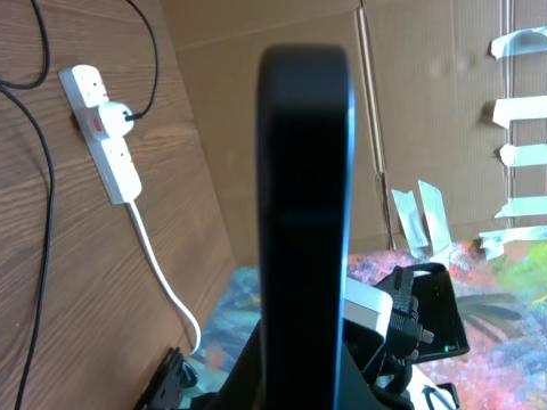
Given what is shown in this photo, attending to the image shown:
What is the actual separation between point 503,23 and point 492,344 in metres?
0.89

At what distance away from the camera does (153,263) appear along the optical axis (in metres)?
0.67

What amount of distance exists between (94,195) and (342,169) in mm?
583

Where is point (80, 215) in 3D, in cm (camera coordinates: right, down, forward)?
(-26.6, 1.5, 53.5)

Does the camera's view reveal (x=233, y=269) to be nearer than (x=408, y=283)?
No

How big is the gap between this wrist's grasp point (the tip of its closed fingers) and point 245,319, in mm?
1105

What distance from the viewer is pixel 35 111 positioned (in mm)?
489

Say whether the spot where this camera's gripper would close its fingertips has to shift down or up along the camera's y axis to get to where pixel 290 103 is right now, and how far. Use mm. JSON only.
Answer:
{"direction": "up", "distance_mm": 47}

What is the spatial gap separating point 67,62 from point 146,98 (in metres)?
0.20

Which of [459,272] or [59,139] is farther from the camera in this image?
[459,272]

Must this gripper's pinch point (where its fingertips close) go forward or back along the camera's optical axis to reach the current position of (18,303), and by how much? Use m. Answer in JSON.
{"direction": "forward", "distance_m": 0.333}

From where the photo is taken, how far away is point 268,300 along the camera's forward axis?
0.186 ft

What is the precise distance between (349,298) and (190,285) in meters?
0.69

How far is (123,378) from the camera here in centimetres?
56.7

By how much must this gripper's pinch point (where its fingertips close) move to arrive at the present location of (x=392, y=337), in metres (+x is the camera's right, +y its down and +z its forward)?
(0.051, 0.031, 0.080)

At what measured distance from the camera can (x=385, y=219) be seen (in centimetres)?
96.4

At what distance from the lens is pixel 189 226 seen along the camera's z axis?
844mm

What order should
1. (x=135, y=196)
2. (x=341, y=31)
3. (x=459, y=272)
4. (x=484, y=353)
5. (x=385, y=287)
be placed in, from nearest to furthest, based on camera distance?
1. (x=385, y=287)
2. (x=135, y=196)
3. (x=341, y=31)
4. (x=459, y=272)
5. (x=484, y=353)

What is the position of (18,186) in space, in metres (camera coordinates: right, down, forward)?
(-0.293, -0.022, 0.450)

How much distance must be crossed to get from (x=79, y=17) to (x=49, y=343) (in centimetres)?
47.5

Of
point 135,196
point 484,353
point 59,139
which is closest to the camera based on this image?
point 59,139

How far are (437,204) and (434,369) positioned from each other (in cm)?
56.3

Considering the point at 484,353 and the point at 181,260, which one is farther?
the point at 484,353

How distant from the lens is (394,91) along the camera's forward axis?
2.782ft

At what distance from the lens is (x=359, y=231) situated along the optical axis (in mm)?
989

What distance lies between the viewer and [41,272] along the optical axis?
46.2 cm

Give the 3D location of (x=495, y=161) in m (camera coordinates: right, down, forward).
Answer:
(0.544, -0.108, 0.863)
